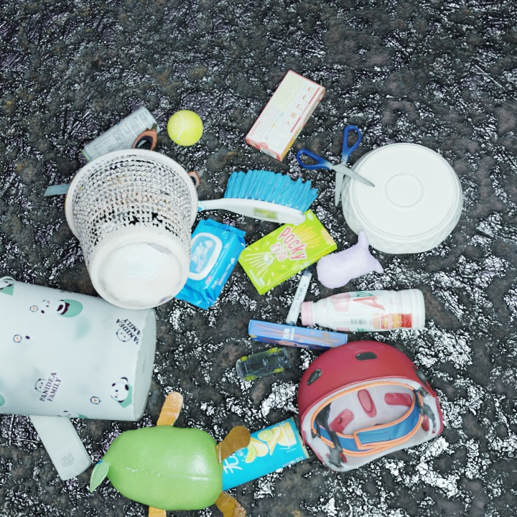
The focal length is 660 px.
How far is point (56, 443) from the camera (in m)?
1.13
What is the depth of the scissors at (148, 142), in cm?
121.1
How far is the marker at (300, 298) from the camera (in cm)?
113.9
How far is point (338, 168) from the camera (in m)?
1.15
